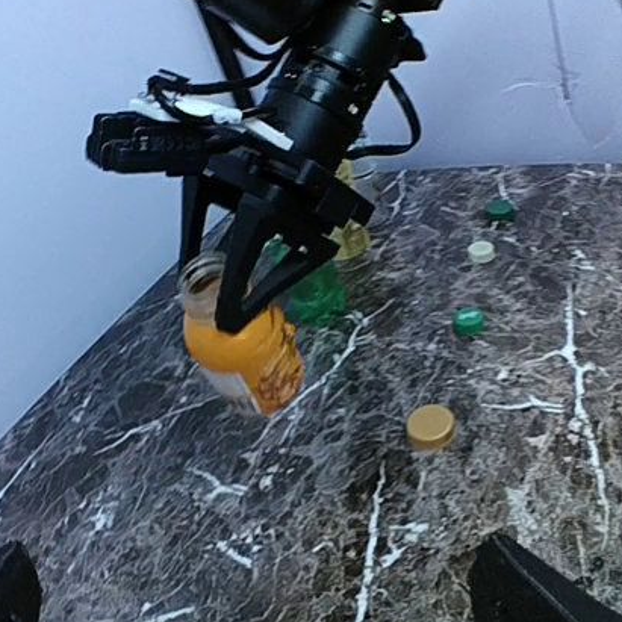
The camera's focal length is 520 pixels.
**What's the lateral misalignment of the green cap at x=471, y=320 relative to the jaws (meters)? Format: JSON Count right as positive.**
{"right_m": 0.214}

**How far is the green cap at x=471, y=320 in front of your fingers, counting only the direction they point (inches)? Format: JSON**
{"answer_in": 14.1}

